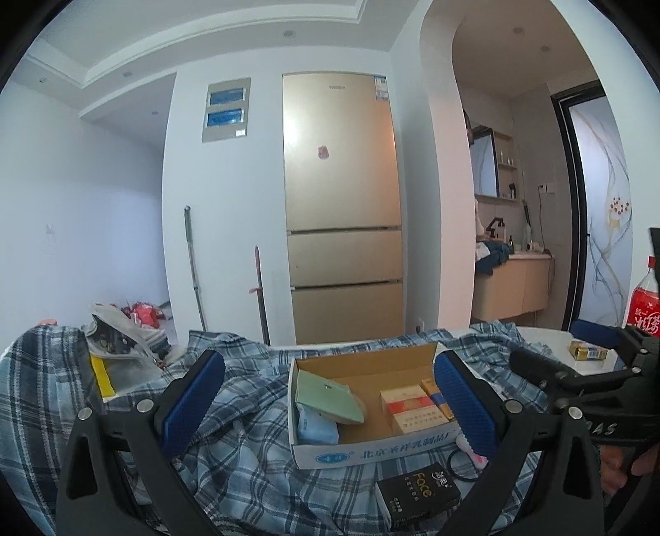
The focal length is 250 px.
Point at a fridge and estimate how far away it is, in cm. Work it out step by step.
Pixel: (340, 153)
Edges: (285, 209), (400, 203)
Span in the image = sqrt((400 - 285)**2 + (209 - 203)**2) = 115 px
Actual span ~ 51.5 cm
Depth = focal length * actual span / span in the image = 250 * 51.5 / 115 = 112.0 cm
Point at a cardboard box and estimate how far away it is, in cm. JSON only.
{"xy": [370, 373], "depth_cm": 37.6}
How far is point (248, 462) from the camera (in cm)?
18.4
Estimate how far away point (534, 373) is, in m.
0.107
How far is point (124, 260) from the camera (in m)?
2.288
